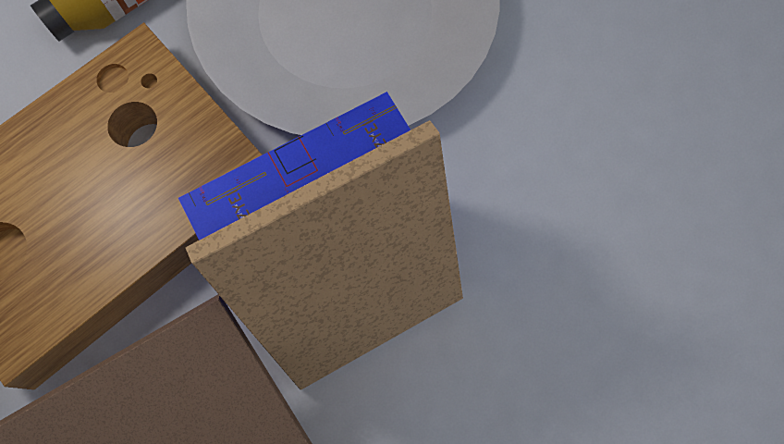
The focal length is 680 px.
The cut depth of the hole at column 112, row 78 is 0.2 inches.
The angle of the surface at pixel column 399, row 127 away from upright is 90°.
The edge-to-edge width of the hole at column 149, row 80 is 0.4 inches.
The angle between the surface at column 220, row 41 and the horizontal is 25°.
